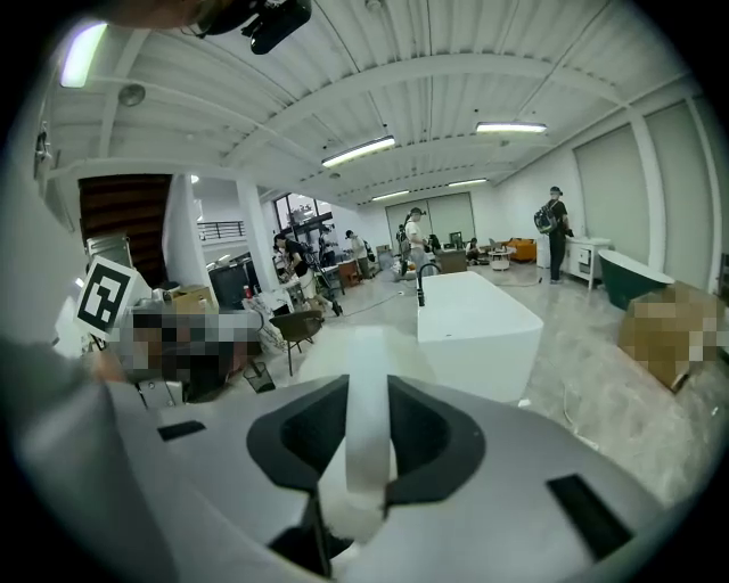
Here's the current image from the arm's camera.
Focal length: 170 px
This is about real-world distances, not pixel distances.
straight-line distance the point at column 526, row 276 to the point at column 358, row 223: 574 centimeters
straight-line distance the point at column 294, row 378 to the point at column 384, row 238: 588 centimeters
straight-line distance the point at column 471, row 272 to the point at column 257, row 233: 305 centimeters
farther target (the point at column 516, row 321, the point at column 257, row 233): the point at column 257, row 233
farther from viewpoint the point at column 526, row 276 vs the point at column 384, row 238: the point at column 384, row 238
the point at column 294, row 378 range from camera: 158 centimeters
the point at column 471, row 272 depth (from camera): 193 centimeters
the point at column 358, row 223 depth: 651 centimeters
